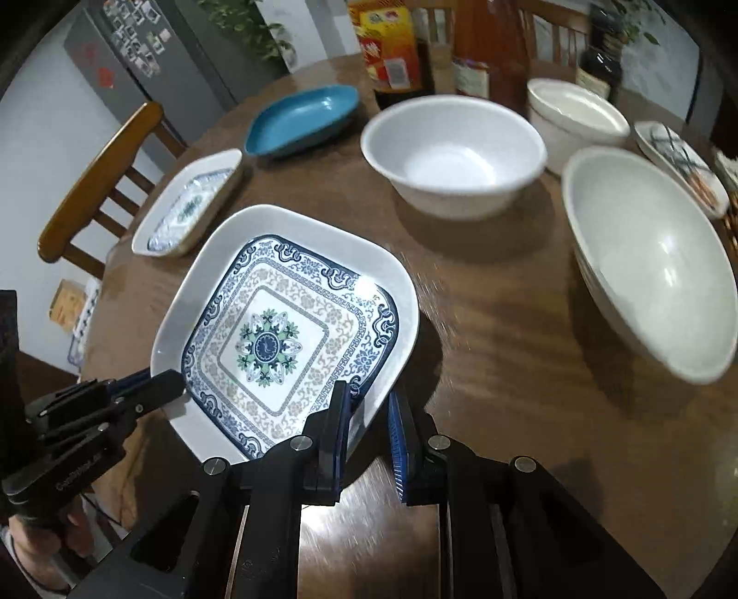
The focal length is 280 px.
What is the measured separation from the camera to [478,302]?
153 mm

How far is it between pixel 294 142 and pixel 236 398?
0.753 feet

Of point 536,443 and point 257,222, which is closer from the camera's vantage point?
point 536,443

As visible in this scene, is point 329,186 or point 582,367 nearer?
point 582,367

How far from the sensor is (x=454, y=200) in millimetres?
138

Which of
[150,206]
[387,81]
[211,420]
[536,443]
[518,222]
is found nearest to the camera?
[536,443]

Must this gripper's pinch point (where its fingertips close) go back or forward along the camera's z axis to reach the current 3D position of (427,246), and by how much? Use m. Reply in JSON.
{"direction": "forward", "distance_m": 0.046}

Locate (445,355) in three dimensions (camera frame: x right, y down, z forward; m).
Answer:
(0.042, 0.021, 0.146)

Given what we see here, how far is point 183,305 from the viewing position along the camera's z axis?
6.34 inches

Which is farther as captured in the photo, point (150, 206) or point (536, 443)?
point (150, 206)

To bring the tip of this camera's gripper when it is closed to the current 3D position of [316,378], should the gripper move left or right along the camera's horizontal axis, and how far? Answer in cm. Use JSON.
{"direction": "left", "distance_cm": 2.6}

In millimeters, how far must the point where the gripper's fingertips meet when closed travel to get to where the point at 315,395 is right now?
26

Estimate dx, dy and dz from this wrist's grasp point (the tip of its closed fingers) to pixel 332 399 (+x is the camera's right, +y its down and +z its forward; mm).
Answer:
(-13, -5, -28)

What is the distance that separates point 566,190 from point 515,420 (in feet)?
0.383

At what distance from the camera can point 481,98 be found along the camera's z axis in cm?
18.2

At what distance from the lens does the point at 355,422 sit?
118 mm

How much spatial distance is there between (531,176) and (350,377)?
0.459 ft

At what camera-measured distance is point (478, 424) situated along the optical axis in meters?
0.128

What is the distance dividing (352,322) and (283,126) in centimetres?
29.4

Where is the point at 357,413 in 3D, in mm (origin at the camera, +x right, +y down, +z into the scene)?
(-4, 43, 121)

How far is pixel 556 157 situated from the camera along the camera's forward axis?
15.7 cm

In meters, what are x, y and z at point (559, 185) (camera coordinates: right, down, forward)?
(0.153, -0.103, 0.171)

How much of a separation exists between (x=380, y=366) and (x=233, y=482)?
82mm

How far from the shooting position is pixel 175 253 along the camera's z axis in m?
0.229

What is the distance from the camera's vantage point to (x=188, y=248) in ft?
0.761

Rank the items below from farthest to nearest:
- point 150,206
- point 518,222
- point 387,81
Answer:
point 150,206 > point 387,81 > point 518,222
